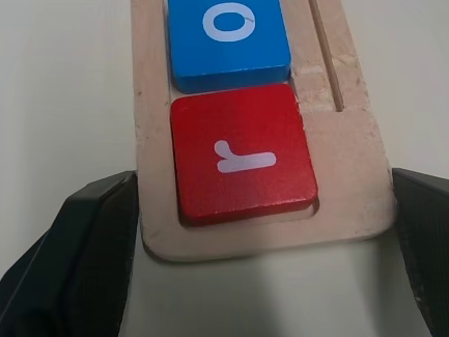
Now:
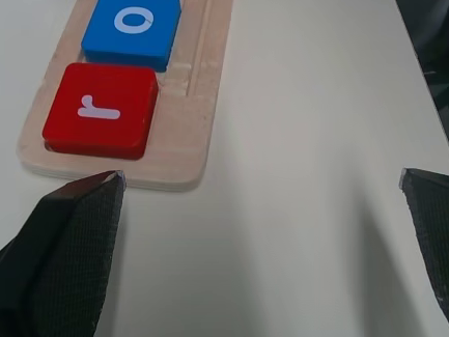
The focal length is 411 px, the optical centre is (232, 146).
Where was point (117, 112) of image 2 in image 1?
moved
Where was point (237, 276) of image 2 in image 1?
out of view
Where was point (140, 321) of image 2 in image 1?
out of view
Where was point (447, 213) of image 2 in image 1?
on the gripper
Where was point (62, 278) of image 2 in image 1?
on the gripper
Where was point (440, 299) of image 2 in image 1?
on the gripper
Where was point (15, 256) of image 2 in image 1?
on the gripper
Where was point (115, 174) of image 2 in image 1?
on the gripper
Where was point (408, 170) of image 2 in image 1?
on the gripper
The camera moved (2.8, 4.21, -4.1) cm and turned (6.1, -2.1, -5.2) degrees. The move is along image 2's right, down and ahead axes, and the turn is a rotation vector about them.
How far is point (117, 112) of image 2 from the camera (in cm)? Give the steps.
In image 1: it moved, so can't triangulate
Depth ≈ 12.5 cm
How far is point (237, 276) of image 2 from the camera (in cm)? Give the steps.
In image 1: out of view, so can't triangulate
Depth ≈ 11.7 cm
